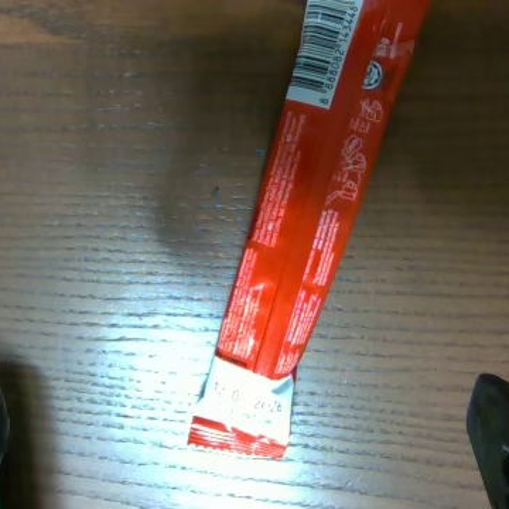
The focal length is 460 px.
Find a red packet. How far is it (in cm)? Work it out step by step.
Location: (361, 33)
Edge pixels: (258, 205), (348, 234)
Apparent span = sqrt((348 - 258)**2 + (234 - 205)**2) = 95 px
Physical span ~ 2.9 cm
Depth = focal length * physical span / apparent span = 460 * 2.9 / 95 = 14.0 cm
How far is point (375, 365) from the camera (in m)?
0.155
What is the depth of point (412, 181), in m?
0.143
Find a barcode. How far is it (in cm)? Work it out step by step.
Location: (320, 37)
Edge pixels: (301, 43), (345, 54)
Apparent span = sqrt((345 - 301)**2 + (54 - 43)**2) = 45 px
Physical span ~ 1.3 cm
Depth = focal length * physical span / apparent span = 460 * 1.3 / 45 = 13.3 cm
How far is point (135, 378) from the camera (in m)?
0.165
